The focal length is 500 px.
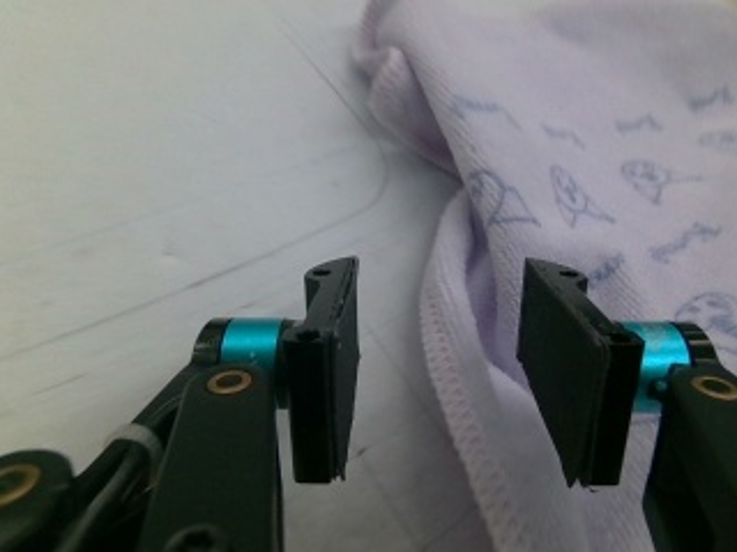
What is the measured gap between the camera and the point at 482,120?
0.146 meters

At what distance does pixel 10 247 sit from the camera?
12.3 cm

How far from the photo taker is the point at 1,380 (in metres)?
0.106

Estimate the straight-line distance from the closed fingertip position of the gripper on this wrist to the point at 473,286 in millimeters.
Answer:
18

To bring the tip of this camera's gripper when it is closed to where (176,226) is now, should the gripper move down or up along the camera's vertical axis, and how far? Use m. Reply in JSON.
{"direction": "up", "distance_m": 0.021}

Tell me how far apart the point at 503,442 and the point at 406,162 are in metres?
0.104

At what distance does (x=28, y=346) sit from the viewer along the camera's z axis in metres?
0.111

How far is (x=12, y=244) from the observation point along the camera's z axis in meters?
0.123

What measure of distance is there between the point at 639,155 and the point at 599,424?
16.3 cm

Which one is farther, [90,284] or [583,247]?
[583,247]

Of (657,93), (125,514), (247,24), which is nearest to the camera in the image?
(125,514)

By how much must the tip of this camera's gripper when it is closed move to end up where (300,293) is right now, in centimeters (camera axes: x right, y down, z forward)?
(-3.3, -0.3, 1.9)

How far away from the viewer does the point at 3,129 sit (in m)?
0.141

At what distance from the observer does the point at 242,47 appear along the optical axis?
185mm

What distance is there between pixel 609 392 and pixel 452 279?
5.0 centimetres

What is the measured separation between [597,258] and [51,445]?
145mm

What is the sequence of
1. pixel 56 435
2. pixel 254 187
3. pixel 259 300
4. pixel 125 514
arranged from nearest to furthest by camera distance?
pixel 125 514
pixel 56 435
pixel 259 300
pixel 254 187

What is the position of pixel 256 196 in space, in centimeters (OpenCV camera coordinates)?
(-3.2, -2.3, 14.7)

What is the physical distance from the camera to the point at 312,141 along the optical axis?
0.164m

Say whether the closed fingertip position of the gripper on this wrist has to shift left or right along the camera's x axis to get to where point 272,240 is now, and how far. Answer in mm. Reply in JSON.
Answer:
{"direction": "left", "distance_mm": 41}

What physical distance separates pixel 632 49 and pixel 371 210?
0.557ft

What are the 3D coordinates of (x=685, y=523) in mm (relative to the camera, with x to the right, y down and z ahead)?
(42, 33, 64)

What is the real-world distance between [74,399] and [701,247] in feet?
0.645

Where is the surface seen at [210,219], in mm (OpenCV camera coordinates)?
(-43, -15, 139)

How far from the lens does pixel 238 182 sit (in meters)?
0.148

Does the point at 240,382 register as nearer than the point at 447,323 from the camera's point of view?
Yes
